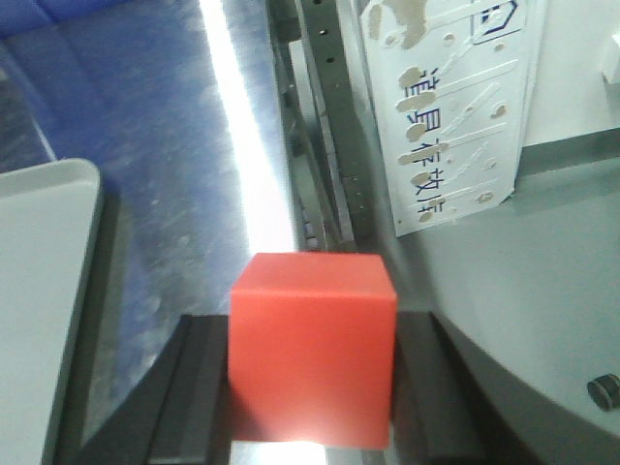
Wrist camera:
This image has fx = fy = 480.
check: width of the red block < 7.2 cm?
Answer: Yes.
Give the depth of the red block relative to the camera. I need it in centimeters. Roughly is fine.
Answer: Approximately 9 cm.
